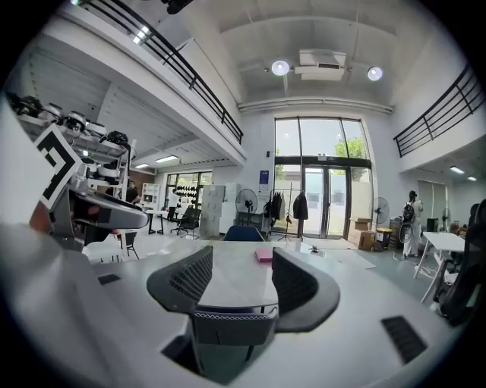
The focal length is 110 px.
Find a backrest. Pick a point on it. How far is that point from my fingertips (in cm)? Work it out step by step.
Where the fingertips would meet: at (235, 246), depth: about 10.7 cm
Backrest: at (237, 232), depth: about 116.7 cm
Forward = object depth - fingertip depth = 116.7 - 10.7 = 106.0 cm
Right of the fingertips: about -4.7 cm
Down from the fingertips: about 36.4 cm
Distance = sqrt(forward^2 + right^2 + down^2) = sqrt(106.0^2 + (-4.7)^2 + 36.4^2) = 112.2 cm
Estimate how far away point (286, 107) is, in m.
3.74
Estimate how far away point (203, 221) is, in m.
3.98
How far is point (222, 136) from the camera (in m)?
2.65
